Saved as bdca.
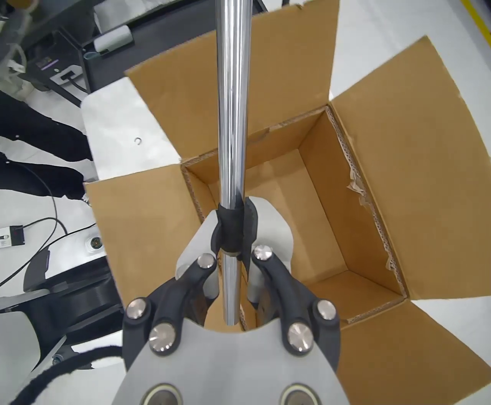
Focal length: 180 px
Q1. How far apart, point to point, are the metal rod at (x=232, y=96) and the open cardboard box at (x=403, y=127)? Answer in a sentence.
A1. In the real scene, the metal rod at (x=232, y=96) and the open cardboard box at (x=403, y=127) are separated by 0.226 m, point to point.

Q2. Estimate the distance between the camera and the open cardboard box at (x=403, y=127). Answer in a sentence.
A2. Measured from the camera, the open cardboard box at (x=403, y=127) is 0.204 m away.

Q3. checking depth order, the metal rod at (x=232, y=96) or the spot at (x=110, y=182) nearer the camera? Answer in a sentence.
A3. Between the metal rod at (x=232, y=96) and the spot at (x=110, y=182), the lens is nearest to the metal rod at (x=232, y=96).

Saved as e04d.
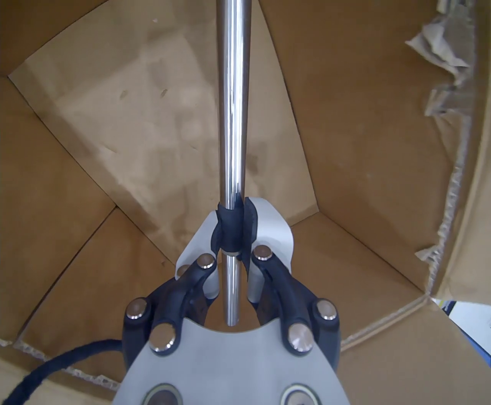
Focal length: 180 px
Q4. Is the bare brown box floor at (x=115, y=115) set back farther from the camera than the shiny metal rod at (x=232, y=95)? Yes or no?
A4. yes

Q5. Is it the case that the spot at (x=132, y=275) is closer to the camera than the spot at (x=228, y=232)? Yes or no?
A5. no

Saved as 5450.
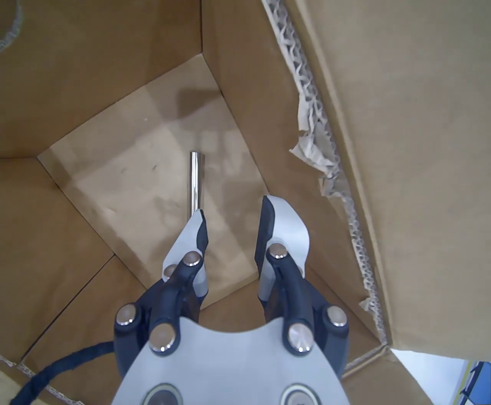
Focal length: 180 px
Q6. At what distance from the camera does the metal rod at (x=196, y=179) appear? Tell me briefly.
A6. The metal rod at (x=196, y=179) sits 0.212 m from the camera.

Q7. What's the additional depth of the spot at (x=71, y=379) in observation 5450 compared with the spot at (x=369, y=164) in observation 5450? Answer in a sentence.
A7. From the camera, the spot at (x=71, y=379) in observation 5450 is more distant than the spot at (x=369, y=164) in observation 5450 by 0.052 m.

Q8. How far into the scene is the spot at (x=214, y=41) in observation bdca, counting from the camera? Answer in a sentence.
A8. The picture puts the spot at (x=214, y=41) in observation bdca at a depth of 0.164 m.

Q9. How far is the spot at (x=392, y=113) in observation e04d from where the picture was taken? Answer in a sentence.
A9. The spot at (x=392, y=113) in observation e04d has a depth from the camera of 0.093 m.

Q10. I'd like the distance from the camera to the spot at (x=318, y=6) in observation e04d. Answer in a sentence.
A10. From the lens, the spot at (x=318, y=6) in observation e04d is about 0.097 m away.

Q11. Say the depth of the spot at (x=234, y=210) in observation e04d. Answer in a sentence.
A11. The camera is separated from the spot at (x=234, y=210) in observation e04d by 0.116 m.

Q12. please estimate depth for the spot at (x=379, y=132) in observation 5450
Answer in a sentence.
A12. The depth at the spot at (x=379, y=132) in observation 5450 is 0.069 m.

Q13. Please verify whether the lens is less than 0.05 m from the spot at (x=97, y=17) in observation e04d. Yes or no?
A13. no

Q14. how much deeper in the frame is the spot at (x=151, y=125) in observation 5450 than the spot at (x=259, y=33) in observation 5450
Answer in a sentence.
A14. The spot at (x=151, y=125) in observation 5450 sits deeper in the scene than the spot at (x=259, y=33) in observation 5450, by 0.117 m.

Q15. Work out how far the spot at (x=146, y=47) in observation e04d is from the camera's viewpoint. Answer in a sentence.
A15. The estimated depth of the spot at (x=146, y=47) in observation e04d from the camera is 0.143 m.

